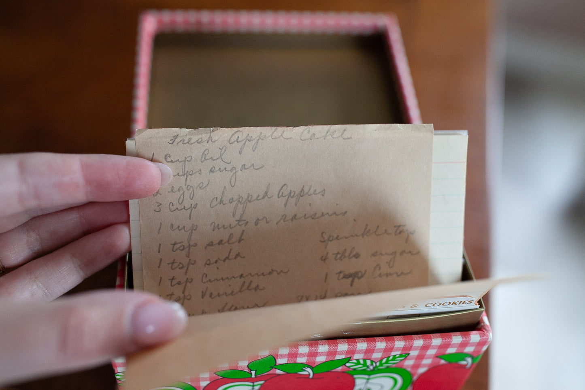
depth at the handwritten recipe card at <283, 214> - 7.9in
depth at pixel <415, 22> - 13.1in
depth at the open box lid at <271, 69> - 11.0in
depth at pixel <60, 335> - 6.3in
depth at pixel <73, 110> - 11.7in
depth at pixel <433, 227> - 8.1in
